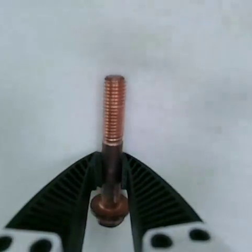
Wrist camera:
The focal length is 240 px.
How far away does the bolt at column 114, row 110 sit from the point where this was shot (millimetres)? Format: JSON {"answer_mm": 111}
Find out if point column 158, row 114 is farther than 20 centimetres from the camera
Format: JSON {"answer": false}
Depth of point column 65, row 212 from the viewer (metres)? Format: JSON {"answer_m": 0.088}
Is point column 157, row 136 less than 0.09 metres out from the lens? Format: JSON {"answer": false}
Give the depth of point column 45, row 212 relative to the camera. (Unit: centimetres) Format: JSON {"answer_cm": 8.7}
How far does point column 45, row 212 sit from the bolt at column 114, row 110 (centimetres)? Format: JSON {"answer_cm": 5.1}
